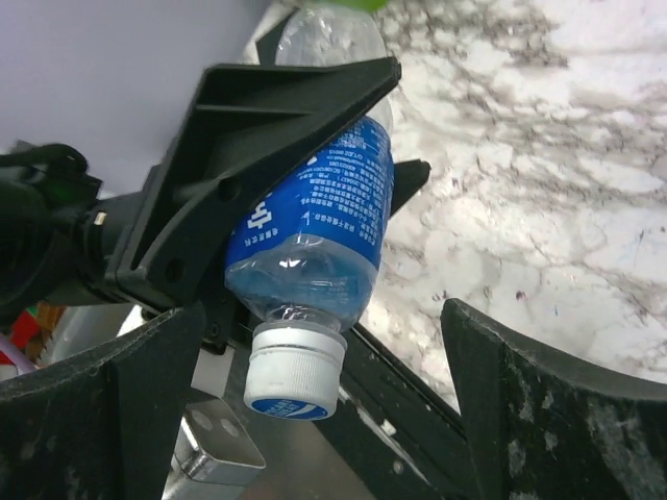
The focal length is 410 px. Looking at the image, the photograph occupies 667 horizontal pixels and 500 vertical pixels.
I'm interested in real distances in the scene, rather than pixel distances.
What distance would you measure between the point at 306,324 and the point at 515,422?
7.8 cm

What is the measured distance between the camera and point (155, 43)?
0.707 meters

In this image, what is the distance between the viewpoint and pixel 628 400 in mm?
52

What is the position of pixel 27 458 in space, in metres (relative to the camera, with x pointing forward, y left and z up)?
(0.066, 0.050, -0.034)

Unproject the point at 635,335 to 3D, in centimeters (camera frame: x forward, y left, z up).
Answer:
(36.5, -27.0, -7.5)

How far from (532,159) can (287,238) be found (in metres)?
0.392

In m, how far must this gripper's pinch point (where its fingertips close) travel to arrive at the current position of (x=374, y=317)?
0.368

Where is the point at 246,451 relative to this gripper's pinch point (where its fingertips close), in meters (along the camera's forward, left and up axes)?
(0.015, 0.031, -0.061)

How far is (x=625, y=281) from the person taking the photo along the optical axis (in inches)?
14.84

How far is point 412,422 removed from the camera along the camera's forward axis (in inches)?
17.97

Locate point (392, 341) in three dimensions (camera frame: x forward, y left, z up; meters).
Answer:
(0.490, -0.067, -0.106)

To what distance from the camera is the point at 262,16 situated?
2.626 ft

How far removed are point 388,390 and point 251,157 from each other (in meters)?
0.399

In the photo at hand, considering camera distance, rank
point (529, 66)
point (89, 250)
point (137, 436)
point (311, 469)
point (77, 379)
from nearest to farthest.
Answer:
point (77, 379) < point (137, 436) < point (89, 250) < point (529, 66) < point (311, 469)

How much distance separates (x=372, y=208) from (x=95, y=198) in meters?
0.186

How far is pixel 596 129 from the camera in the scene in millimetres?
417

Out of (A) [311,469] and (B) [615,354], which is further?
(A) [311,469]

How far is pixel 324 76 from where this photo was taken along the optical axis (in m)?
0.163

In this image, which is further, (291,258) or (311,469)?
(311,469)

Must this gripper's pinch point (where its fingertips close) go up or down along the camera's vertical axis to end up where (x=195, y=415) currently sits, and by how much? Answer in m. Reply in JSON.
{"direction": "down", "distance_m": 0.043}

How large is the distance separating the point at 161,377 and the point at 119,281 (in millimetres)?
37

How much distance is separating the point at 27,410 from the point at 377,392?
0.454 metres

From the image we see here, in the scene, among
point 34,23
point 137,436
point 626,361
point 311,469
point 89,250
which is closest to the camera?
point 137,436

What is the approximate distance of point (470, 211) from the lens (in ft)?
1.545

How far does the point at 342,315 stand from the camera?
155 mm

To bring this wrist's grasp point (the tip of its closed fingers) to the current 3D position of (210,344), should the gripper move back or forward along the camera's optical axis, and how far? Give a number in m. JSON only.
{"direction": "forward", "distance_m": 0.032}
